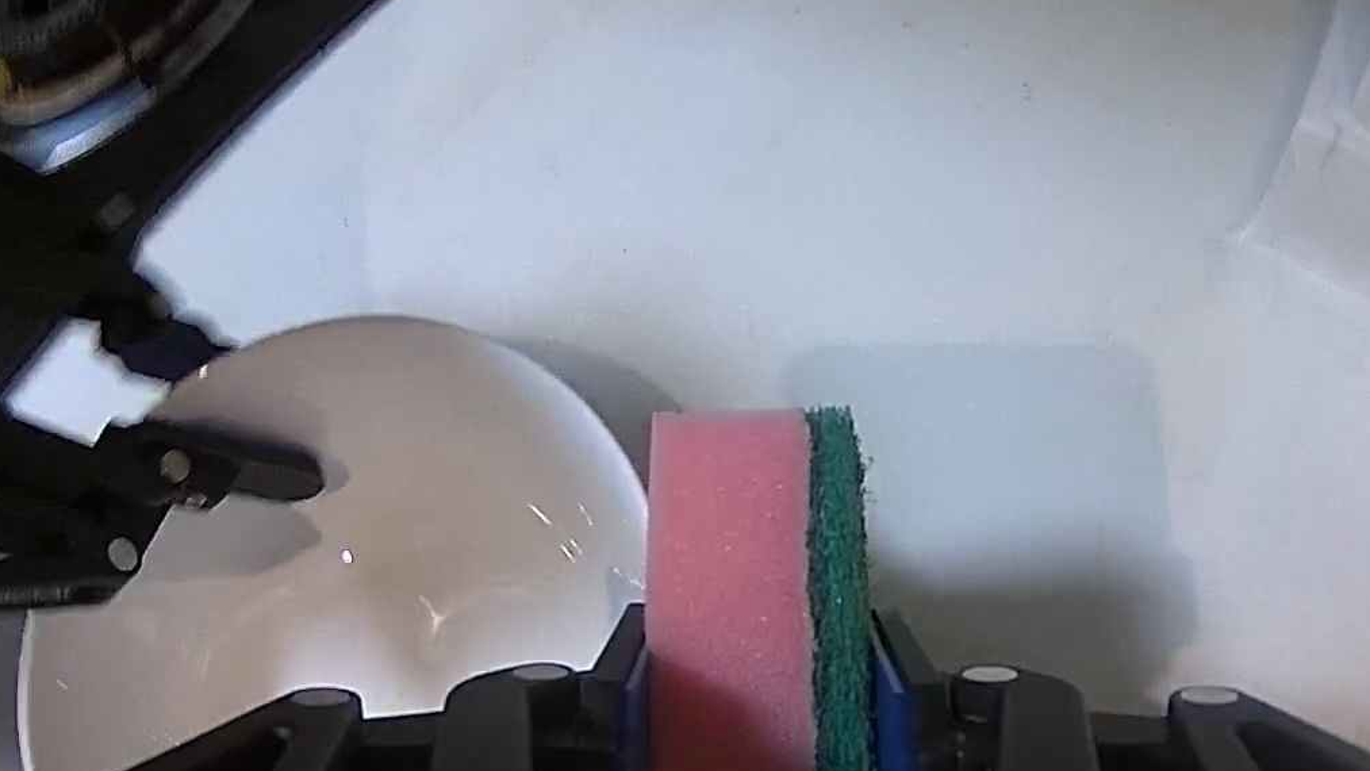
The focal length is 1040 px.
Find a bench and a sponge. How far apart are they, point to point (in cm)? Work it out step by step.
Bench: pixel (862, 121), depth ≈ 31.2 cm
Sponge: pixel (759, 636), depth ≈ 12.6 cm
Offset in the image plane ≈ 11.8 cm
Depth offset = 31.2 - 12.6 = 18.6 cm
Straight-line distance = sqrt(offset in the image plane^2 + depth offset^2) = sqrt(11.8^2 + 18.6^2) = 22.0 cm
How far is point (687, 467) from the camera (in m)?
0.137
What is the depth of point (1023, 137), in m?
0.304
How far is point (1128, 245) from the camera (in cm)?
28.2
